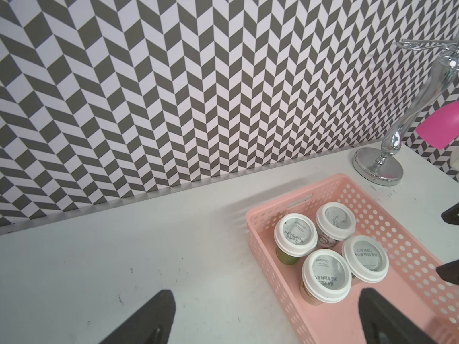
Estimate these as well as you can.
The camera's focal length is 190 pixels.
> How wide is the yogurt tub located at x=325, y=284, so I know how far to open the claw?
approx. 71 millimetres
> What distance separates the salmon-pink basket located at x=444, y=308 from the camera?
approx. 319 millimetres
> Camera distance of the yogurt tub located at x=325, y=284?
approx. 281 millimetres
